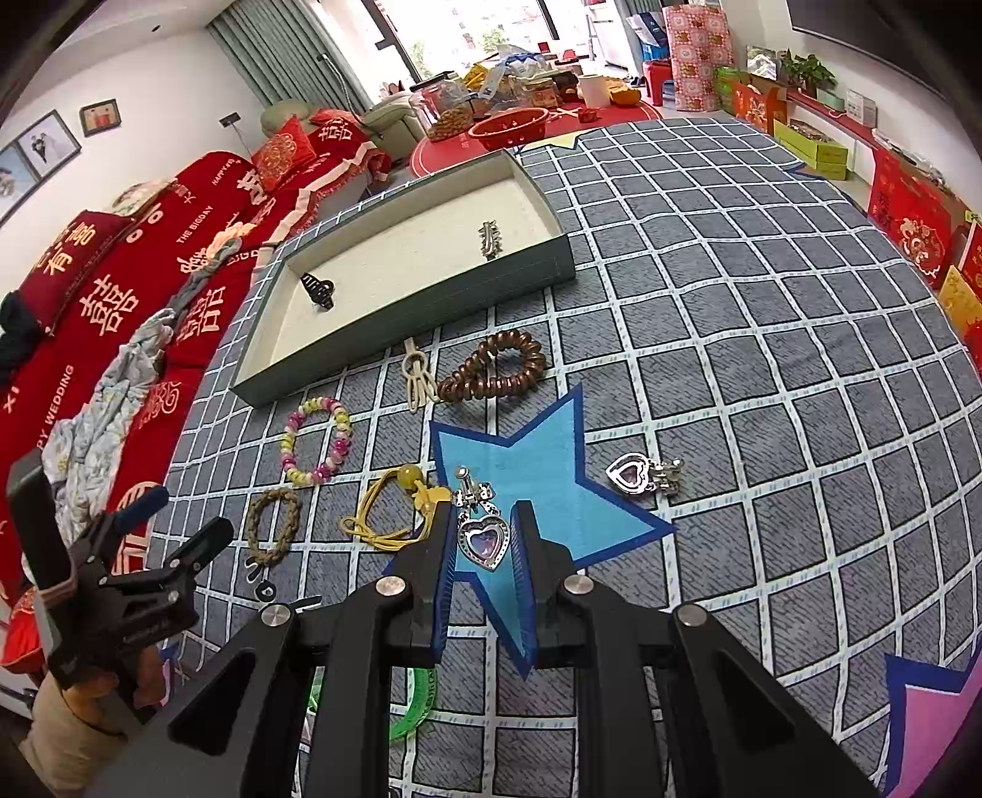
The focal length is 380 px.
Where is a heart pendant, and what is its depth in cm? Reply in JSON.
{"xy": [482, 538], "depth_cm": 12.8}
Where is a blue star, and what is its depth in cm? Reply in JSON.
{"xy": [540, 466], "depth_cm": 17.9}
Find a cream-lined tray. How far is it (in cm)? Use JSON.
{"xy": [407, 267], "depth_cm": 31.0}
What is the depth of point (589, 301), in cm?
22.0
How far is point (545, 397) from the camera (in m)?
0.20
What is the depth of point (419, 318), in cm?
24.7
